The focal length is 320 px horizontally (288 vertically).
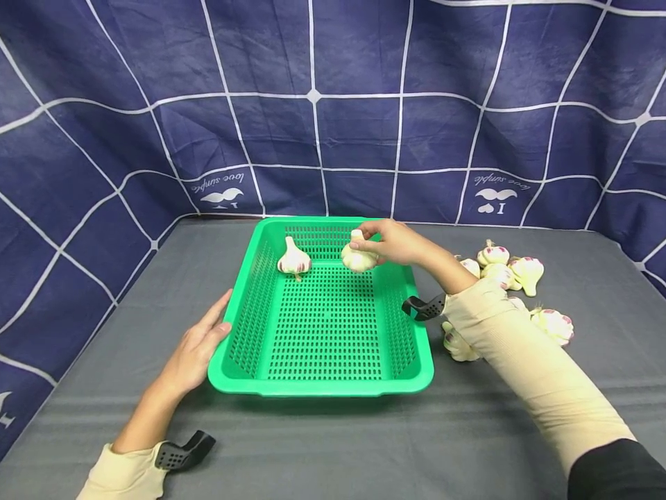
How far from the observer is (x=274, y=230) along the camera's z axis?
1.967 ft

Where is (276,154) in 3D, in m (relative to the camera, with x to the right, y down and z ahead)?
(-0.114, -0.214, 0.648)

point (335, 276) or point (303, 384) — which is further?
point (335, 276)

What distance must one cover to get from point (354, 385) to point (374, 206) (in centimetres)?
47.3

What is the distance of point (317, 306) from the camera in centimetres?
56.9

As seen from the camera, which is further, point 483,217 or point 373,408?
point 483,217

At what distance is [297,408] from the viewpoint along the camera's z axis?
43.7 centimetres

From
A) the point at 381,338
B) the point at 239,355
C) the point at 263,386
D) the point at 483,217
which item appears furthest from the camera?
the point at 483,217

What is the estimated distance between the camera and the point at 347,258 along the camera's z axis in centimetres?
49.4

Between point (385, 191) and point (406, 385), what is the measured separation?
0.455 m

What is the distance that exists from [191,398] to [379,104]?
0.592 metres

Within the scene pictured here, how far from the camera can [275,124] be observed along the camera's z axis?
59.0 centimetres

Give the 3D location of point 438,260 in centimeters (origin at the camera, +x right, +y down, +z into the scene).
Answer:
(13.5, 1.5, 40.2)

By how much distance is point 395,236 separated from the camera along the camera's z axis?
16.98 inches

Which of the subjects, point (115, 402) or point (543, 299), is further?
point (543, 299)

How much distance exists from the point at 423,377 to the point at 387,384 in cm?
4.3

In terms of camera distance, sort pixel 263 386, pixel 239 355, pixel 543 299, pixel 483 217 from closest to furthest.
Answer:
pixel 263 386 → pixel 239 355 → pixel 543 299 → pixel 483 217

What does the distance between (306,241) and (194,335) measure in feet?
0.948

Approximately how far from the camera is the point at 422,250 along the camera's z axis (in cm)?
41.4

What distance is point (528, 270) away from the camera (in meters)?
0.577

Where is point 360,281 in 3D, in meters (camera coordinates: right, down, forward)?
(0.054, 0.067, 0.614)

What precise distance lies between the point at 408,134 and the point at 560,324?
1.429 feet

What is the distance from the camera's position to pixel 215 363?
15.00 inches
